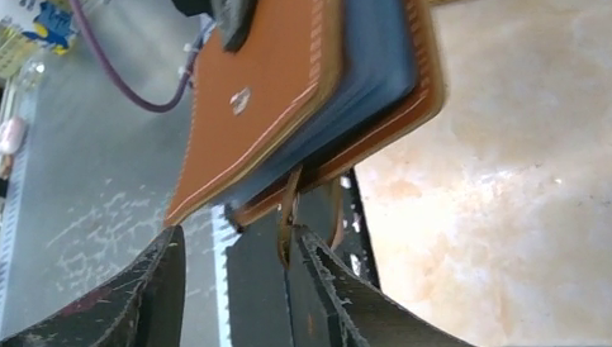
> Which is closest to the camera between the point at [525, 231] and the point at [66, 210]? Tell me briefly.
Looks like the point at [525, 231].
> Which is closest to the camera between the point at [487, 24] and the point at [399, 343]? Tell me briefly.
Looks like the point at [399, 343].
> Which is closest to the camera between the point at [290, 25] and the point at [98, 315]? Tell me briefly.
Looks like the point at [98, 315].
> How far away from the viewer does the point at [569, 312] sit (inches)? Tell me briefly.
Close to 11.0 in.
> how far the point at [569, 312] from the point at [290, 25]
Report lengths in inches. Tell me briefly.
Just about 8.9 in.
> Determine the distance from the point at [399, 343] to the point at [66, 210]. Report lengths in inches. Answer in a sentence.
That's roughly 23.7 in.
